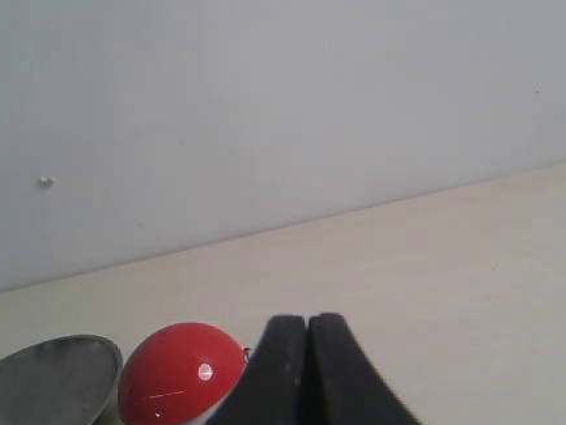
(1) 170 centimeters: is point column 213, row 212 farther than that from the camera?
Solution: No.
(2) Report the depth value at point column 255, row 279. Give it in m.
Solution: 0.643 meters.
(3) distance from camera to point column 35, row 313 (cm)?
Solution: 74.8 centimeters.
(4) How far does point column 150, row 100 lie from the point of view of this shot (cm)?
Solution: 68.1 centimeters.
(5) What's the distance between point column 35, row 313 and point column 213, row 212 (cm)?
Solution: 23.0 centimeters.
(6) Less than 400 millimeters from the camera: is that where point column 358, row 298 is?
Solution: No.
